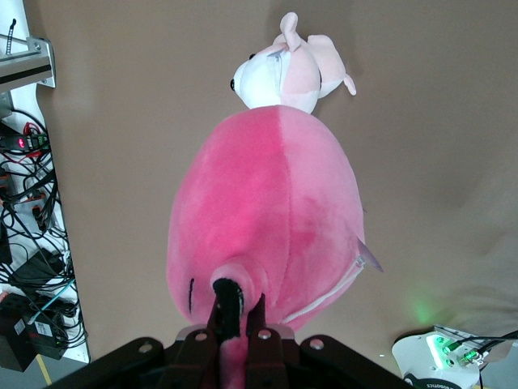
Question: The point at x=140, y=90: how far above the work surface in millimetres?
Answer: 0

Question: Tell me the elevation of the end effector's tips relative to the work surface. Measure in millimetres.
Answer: 452

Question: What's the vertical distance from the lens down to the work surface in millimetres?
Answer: 552

